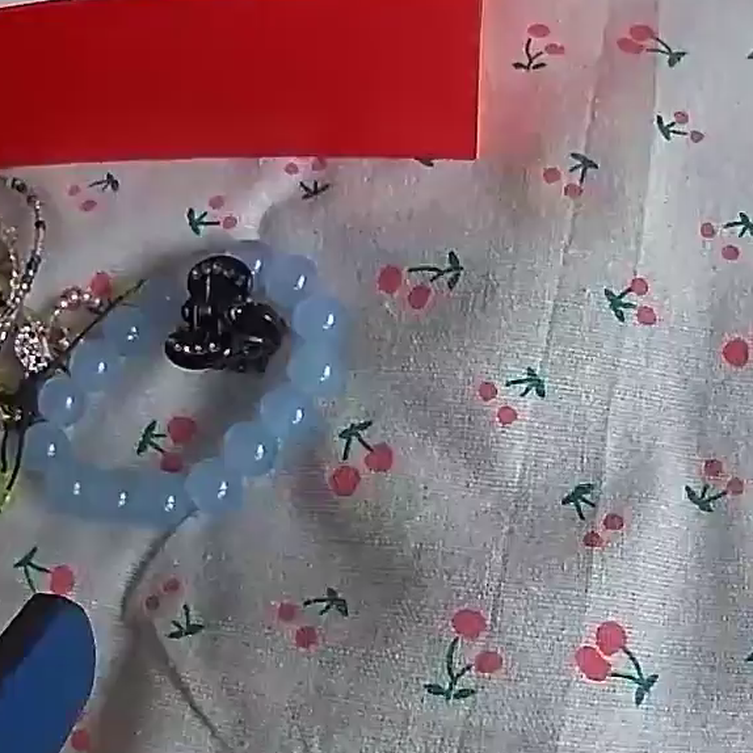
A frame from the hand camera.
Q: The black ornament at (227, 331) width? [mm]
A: 23 millimetres
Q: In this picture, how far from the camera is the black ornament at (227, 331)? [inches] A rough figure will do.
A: 7 inches
